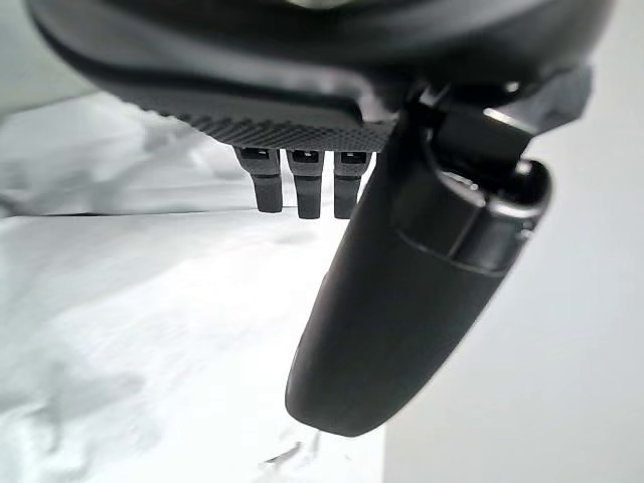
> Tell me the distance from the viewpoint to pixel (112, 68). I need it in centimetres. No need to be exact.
approx. 5 cm
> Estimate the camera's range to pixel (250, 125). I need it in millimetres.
approx. 69 mm
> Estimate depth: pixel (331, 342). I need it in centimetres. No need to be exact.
approx. 8 cm
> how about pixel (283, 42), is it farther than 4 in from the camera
nope
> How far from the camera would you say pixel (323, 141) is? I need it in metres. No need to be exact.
approx. 0.08 m
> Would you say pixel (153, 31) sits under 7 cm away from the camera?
yep
